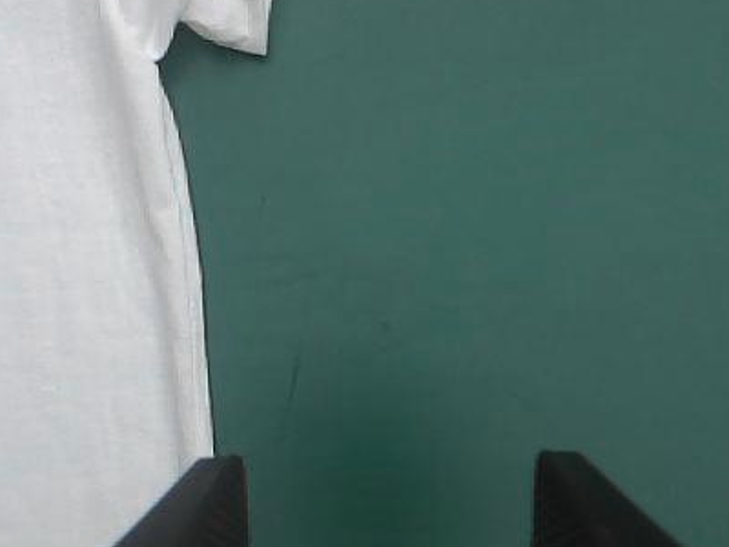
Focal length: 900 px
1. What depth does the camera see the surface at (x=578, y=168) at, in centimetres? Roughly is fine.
Maybe 35 cm.
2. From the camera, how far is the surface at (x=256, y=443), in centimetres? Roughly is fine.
Close to 33 cm.
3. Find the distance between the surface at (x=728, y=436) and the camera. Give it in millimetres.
Roughly 331 mm.
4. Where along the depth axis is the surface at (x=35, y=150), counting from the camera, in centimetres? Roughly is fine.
Approximately 35 cm.
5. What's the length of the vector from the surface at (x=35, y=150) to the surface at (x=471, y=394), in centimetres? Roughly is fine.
Close to 19 cm.
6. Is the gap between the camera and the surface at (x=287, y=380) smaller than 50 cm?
yes
